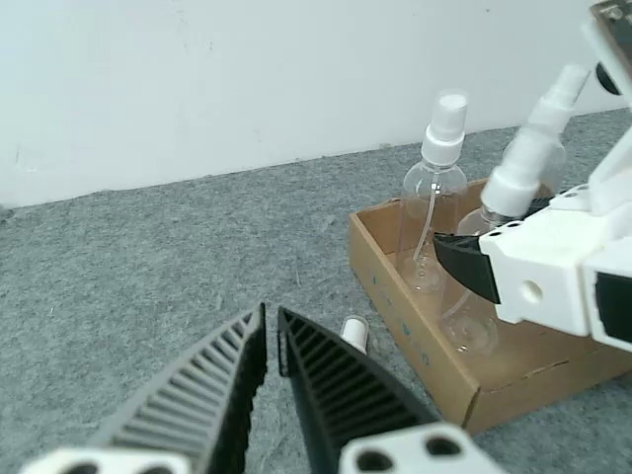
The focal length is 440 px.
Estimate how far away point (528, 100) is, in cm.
51.2
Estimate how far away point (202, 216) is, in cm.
40.1
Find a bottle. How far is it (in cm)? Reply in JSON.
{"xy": [435, 183], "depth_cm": 27.0}
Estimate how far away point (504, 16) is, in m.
0.442
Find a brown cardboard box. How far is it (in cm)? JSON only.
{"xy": [538, 377], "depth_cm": 22.3}
